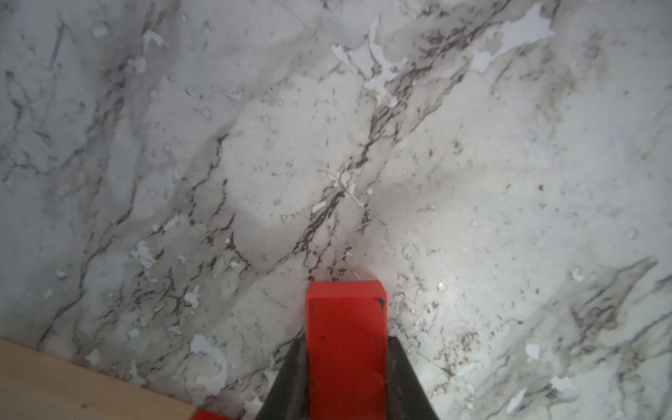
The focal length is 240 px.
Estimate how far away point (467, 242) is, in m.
0.096
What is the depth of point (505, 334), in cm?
9.9
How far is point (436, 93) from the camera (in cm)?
9.1
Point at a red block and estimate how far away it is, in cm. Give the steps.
Location: (346, 307)
Opposite edges: (306, 350), (385, 350)
Size in pixels = 385 - 306 = 79 px
True size ≈ 2.7 cm
Depth = focal length × true size / size in pixels = 240 × 2.7 / 79 = 8.2 cm
